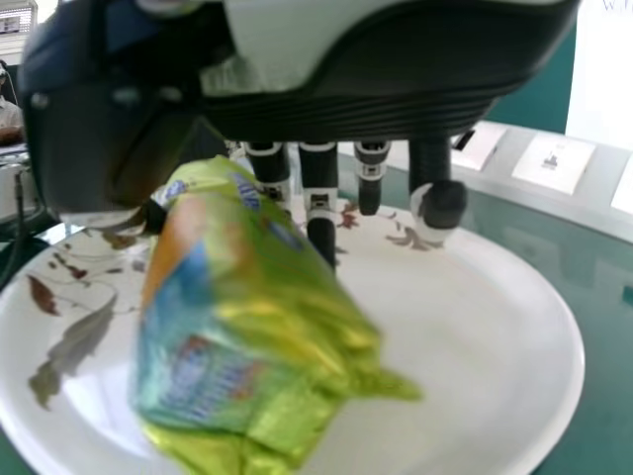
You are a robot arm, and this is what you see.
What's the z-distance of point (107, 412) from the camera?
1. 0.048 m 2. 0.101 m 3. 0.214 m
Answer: 2
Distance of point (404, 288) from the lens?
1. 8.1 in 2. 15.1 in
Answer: 1
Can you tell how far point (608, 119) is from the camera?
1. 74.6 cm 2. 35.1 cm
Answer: 2
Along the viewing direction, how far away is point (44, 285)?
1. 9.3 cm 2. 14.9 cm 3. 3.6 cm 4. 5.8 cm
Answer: 2
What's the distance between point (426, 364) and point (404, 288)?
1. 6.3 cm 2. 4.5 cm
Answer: 1
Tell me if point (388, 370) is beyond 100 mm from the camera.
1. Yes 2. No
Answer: 1
